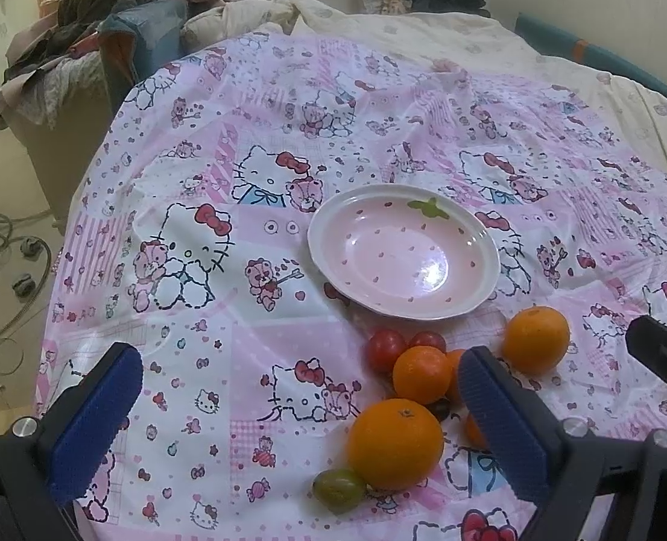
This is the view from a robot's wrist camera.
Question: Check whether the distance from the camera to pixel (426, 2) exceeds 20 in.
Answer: yep

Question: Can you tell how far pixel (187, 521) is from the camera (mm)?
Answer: Depth: 176 mm.

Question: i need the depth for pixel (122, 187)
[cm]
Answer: The depth is 39.8 cm.

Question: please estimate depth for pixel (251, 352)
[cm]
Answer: Close to 27.1 cm.

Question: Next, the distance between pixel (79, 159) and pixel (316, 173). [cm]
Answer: Estimated: 63.8 cm.

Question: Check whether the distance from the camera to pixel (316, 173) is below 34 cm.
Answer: nope

